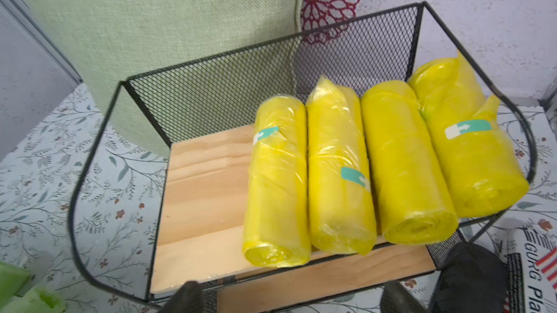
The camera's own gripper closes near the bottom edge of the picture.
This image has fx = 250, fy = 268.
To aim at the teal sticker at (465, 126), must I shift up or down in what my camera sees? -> Up.
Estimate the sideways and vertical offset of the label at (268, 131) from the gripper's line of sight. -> Left by 2.1 cm and up by 1.0 cm.
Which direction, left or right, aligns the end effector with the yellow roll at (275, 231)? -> Left.
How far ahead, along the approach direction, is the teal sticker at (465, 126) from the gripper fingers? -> 11.2 cm.
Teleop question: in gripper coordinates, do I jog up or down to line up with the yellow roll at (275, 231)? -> Down.
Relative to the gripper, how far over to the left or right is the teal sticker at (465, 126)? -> Right by 12.8 cm.
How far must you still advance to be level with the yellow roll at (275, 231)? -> 6.4 cm.
